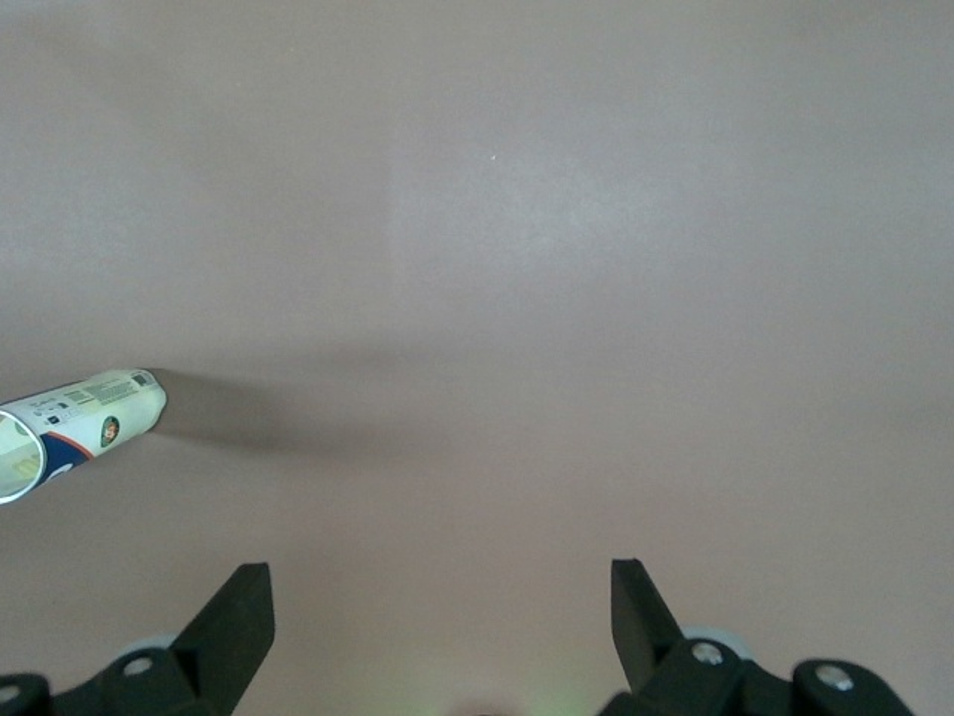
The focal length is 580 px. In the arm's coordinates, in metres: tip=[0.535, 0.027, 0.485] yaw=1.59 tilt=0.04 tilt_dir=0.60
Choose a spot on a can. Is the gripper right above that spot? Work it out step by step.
Can: at (73, 428)
Going straight down, the gripper lands at: (457, 350)
Error right in the image: about -0.310 m
Error up in the image: about -0.035 m
Image right, in the arm's axes = (cos(yaw), sin(yaw)) = (cos(1.59), sin(1.59)) = (-0.019, 1.000)
Image up, in the arm's axes = (-sin(yaw), cos(yaw)) = (-1.000, -0.019)
Move = error right * image right + error up * image up = -0.310 * (-0.019, 1.000) + (-0.035) * (-1.000, -0.019) = (0.041, -0.309) m
New position = tip + move = (0.535, 0.027) + (0.041, -0.309) = (0.576, -0.282) m
Distance to move = sqrt(0.041^2 + (-0.309)^2) = 0.312 m
Lined up (within 0.02 m)? 0.312 >= 0.02, so no
